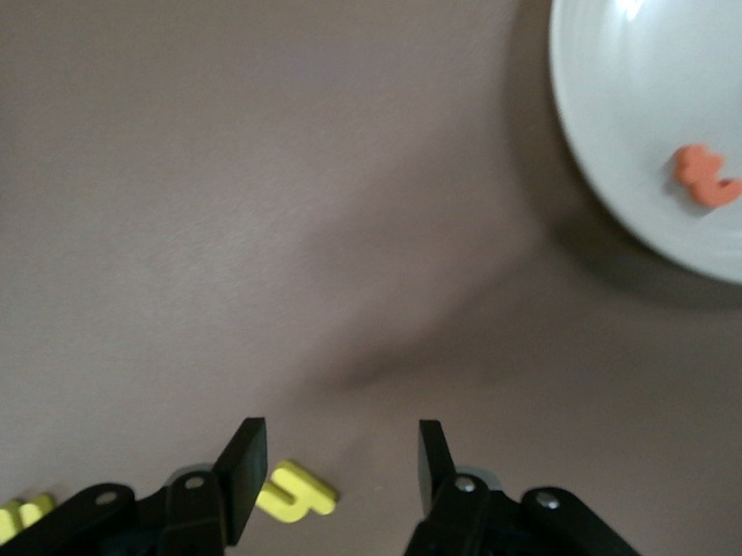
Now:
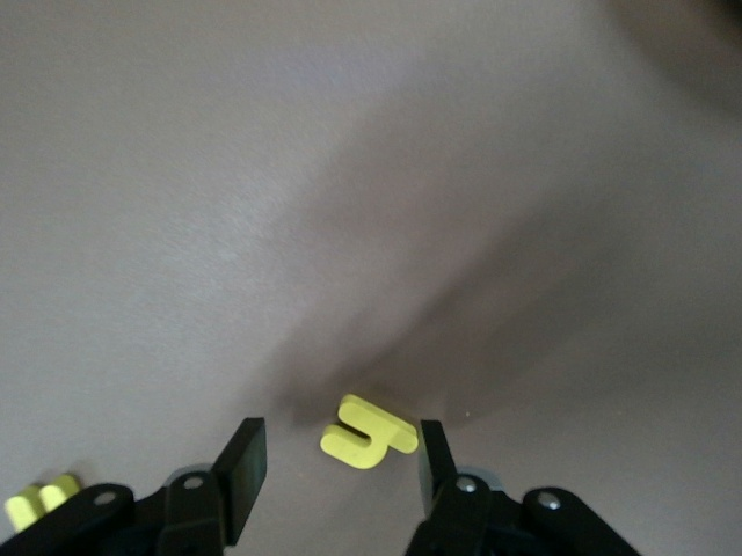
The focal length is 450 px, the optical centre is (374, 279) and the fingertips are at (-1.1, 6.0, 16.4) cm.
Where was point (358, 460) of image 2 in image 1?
[284, 515]
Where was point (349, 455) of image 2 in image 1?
[277, 510]
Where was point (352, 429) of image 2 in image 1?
[282, 489]
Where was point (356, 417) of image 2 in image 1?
[286, 480]
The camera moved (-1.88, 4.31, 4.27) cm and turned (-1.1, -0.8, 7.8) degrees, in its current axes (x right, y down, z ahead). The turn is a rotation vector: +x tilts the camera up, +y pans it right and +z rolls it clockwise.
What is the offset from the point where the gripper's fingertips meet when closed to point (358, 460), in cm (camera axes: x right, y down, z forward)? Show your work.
Same point in image 1: (284, 515)
Lens distortion: small
Without the rotation = (284, 515) rotated by (1.1, 0.8, -7.8) degrees = (323, 513)
Parallax in y = 513 - 460 = 53 px
Pixels from centre = 513 - 279 = 234 px
Depth = (focal length · move down - pixels from centre · move ahead) / parallax = (450 · 4.31 - 234 · 4.27) / 53 = (1939.5 - 999.18) / 53 = 940.32 / 53 = 17.7 cm
Right of the camera = (x - centre x) · depth / focal length = (358 - 374) · 17.7 / 450 = -0.6 cm
Down from the camera = (y - centre y) · depth / focal length = (460 - 279) · 17.7 / 450 = 7.1 cm
From the fingertips = (right, down, depth) - fingertips = (-0.6, 7.1, 17.7) - (-1.1, 6.0, 16.4) = (0.5, 1.1, 1.3) cm
Would the fingertips close on that exact spot? maybe
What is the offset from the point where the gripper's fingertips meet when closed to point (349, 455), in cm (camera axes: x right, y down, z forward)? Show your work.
Same point in image 1: (277, 510)
Lens distortion: small
Without the rotation = (277, 510) rotated by (1.1, 0.8, -7.8) degrees = (316, 509)
Parallax in y = 509 - 455 = 54 px
Pixels from centre = 509 - 279 = 230 px
Depth = (focal length · move down - pixels from centre · move ahead) / parallax = (450 · 4.31 - 230 · 4.27) / 54 = (1939.5 - 982.1) / 54 = 957.4 / 54 = 17.7 cm
Right of the camera = (x - centre x) · depth / focal length = (349 - 374) · 17.7 / 450 = -1.0 cm
Down from the camera = (y - centre y) · depth / focal length = (455 - 279) · 17.7 / 450 = 6.9 cm
From the fingertips = (right, down, depth) - fingertips = (-1.0, 6.9, 17.7) - (-1.1, 6.0, 16.4) = (0.1, 0.9, 1.3) cm
Would the fingertips close on that exact spot? maybe
